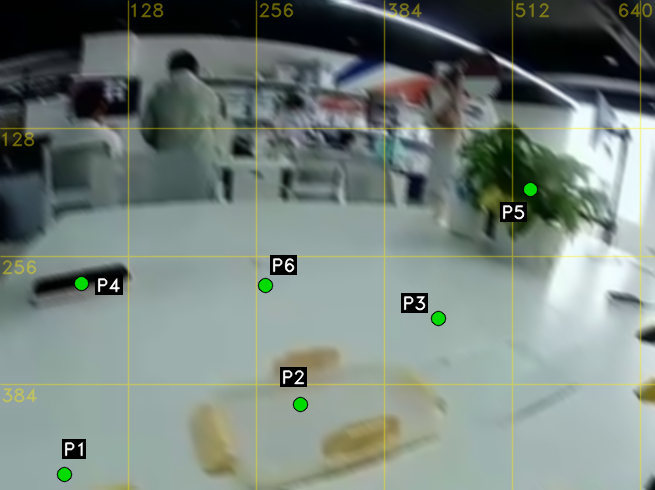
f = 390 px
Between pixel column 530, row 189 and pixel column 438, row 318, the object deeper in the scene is pixel column 530, row 189.
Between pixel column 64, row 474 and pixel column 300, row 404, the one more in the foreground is pixel column 64, row 474.
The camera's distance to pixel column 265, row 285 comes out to 53.6cm.
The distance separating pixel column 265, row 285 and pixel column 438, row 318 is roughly 24.2cm.
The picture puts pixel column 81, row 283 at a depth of 45.9cm.
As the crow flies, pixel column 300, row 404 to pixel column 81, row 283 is 37.6cm.
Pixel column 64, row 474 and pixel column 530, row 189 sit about 92.7cm from each other.
